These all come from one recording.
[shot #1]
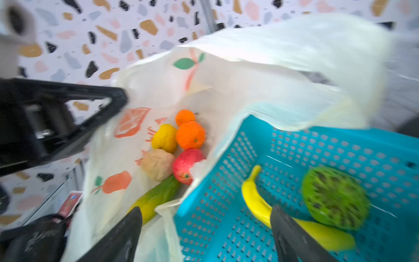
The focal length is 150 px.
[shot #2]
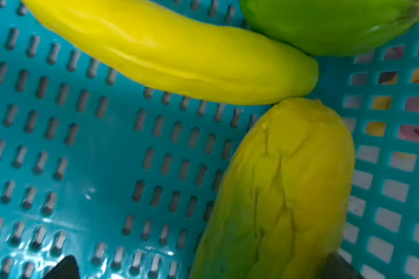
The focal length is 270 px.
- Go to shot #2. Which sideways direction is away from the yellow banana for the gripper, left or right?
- right
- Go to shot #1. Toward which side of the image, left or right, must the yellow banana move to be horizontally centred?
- left
